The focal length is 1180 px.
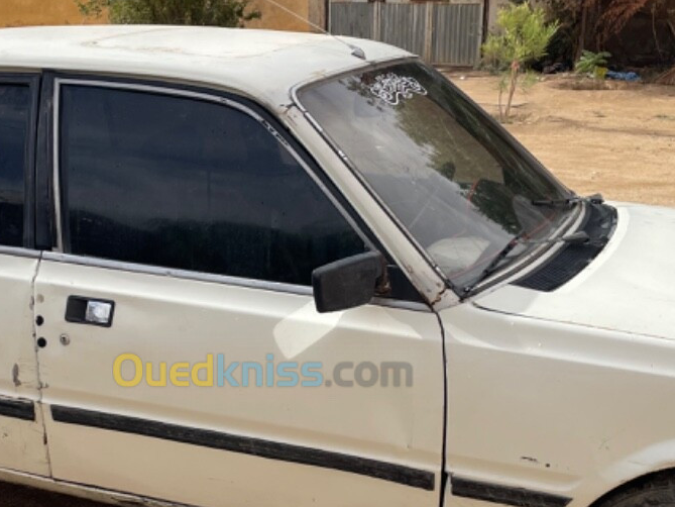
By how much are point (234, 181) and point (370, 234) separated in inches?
16.7

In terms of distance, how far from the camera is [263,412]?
3.08m

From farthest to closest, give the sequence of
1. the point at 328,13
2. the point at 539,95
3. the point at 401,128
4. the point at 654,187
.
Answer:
the point at 328,13
the point at 539,95
the point at 654,187
the point at 401,128

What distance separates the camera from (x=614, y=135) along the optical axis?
44.6 feet

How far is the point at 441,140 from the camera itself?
11.7 feet

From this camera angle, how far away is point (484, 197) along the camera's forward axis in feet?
11.4

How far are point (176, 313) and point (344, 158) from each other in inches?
23.6

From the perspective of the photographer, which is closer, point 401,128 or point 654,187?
point 401,128

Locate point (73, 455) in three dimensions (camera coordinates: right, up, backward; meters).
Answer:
(-0.77, -0.58, -3.36)

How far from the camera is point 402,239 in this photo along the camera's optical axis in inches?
119

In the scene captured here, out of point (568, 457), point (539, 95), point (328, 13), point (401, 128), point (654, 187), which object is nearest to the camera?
point (568, 457)

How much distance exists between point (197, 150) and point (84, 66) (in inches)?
18.1

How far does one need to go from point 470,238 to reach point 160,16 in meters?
14.6

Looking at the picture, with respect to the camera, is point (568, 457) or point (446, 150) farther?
point (446, 150)

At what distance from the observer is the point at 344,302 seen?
2831 millimetres

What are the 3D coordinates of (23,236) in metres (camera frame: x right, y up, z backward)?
(-0.90, 0.05, -3.35)

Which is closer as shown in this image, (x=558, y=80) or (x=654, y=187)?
(x=654, y=187)

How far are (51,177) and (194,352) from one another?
69 cm

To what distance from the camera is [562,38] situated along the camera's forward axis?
19745 mm

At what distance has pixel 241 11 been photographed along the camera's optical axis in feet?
58.0

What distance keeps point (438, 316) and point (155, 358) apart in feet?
2.55

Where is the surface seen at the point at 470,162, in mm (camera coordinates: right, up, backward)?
(392, 266, -3593)

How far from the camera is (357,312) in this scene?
2983 millimetres
